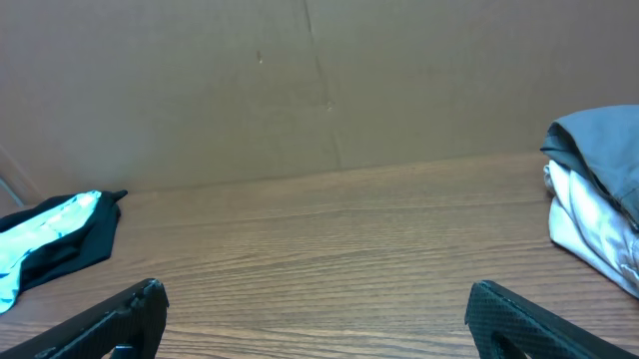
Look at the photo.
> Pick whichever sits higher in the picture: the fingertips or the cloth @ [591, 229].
the cloth @ [591, 229]
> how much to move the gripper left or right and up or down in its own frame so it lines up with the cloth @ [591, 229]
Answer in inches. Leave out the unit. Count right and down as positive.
(10.3, 4.0)
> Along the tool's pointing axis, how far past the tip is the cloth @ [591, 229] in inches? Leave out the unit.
7.4
